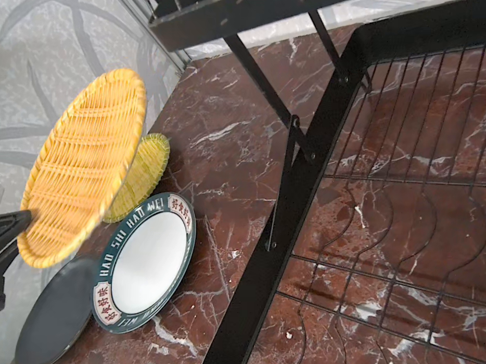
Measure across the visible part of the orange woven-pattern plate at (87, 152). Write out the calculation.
Physical span ≈ 17.5 cm
Edge pixels: (32, 266), (130, 69)
Span in the image = √((130 − 32)² + (266 − 69)²) = 220 px
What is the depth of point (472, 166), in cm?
31.7
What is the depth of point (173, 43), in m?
0.202
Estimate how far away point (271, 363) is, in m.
0.337
